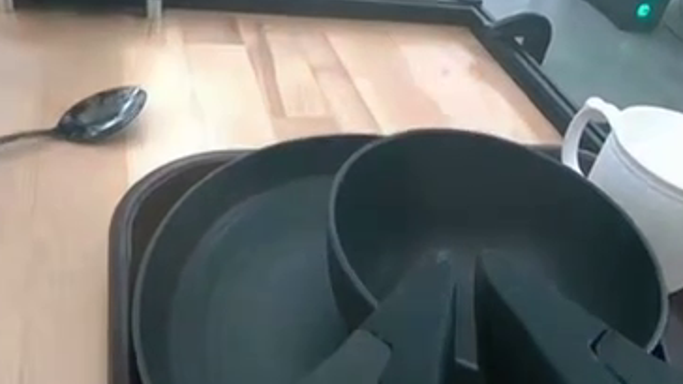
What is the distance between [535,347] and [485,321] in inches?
0.99

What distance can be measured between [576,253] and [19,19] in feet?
1.43

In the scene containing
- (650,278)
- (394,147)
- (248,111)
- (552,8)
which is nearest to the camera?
(650,278)

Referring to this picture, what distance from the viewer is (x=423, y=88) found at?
515 mm

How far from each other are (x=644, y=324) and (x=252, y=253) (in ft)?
0.62

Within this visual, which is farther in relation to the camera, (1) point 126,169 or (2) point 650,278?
(1) point 126,169

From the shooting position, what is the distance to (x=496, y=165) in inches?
12.21

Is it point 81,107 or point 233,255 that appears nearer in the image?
point 233,255

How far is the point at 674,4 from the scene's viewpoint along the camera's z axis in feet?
11.62

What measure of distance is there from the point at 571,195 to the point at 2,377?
10.55 inches

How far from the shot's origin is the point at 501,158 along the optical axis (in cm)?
30.9

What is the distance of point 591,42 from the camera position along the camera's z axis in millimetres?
3125

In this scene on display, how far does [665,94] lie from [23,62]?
9.800 feet

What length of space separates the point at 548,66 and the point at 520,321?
2967mm

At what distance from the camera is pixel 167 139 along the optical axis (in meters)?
0.40

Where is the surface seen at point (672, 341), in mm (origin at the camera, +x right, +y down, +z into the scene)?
(191, 87, 332)

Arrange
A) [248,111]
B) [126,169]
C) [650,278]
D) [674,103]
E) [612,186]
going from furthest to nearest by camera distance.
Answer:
[674,103]
[248,111]
[126,169]
[612,186]
[650,278]

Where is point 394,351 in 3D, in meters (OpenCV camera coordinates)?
(0.006, 0.018, 0.068)

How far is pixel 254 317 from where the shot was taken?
29.9 cm

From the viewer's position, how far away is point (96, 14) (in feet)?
1.68

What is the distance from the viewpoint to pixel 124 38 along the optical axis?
1.604ft

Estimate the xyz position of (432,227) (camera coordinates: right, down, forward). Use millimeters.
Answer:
(47, 18, 310)

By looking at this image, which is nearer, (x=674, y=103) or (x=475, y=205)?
(x=475, y=205)
